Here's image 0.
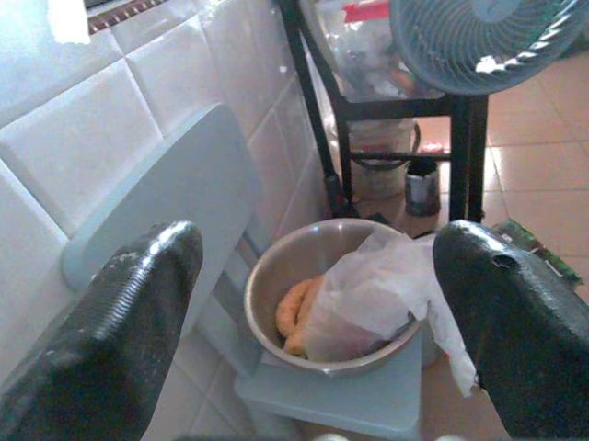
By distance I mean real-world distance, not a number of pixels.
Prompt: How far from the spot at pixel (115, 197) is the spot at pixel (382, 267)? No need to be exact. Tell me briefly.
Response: Close to 367 mm.

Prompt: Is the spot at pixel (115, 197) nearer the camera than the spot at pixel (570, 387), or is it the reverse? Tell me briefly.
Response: The spot at pixel (570, 387) is the nearer one.

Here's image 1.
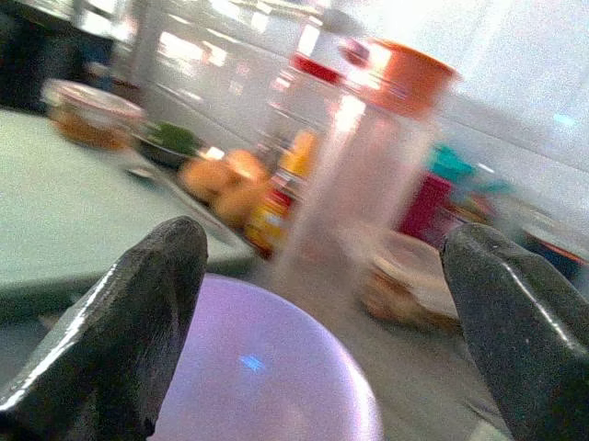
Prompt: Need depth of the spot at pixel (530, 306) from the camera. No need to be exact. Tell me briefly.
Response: It's 64 mm away.

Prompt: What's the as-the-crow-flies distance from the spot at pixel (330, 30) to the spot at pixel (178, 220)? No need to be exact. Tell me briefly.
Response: Approximately 825 mm.

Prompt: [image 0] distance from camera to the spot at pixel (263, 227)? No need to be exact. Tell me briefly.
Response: 702 mm.

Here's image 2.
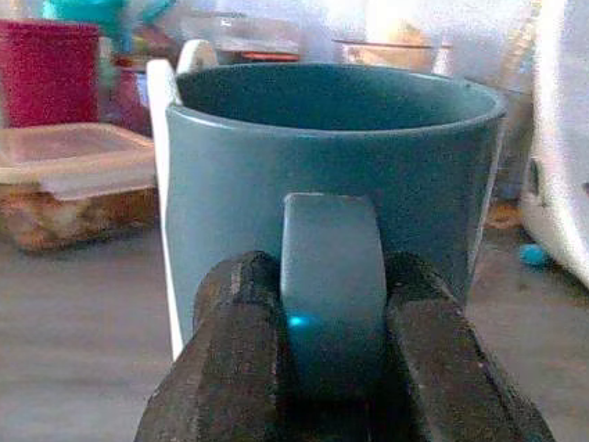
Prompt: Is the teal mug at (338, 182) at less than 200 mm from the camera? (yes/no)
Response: Yes

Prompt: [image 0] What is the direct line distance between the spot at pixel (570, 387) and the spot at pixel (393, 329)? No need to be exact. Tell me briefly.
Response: The distance is about 505 mm.

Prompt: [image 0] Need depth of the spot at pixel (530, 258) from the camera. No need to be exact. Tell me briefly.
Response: I'd estimate 74 mm.

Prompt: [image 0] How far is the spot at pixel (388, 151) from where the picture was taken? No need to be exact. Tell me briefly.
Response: I'd estimate 1110 mm.

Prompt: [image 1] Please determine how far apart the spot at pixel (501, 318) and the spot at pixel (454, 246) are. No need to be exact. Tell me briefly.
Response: approx 23 mm

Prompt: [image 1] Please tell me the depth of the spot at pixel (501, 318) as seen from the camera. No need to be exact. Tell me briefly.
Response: Roughly 72 mm.

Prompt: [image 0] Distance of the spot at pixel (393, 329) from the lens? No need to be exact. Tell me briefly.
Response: 537 mm.

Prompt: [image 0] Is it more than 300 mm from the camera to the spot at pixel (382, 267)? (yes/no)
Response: Yes

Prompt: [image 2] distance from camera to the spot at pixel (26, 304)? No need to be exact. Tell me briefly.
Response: About 307 mm from the camera.

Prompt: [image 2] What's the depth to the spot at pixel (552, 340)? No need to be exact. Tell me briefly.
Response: Roughly 307 mm from the viewpoint.

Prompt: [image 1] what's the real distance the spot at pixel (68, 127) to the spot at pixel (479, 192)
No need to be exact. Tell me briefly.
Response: ~561 mm

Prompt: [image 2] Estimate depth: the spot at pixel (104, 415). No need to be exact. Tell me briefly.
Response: Roughly 226 mm from the viewpoint.

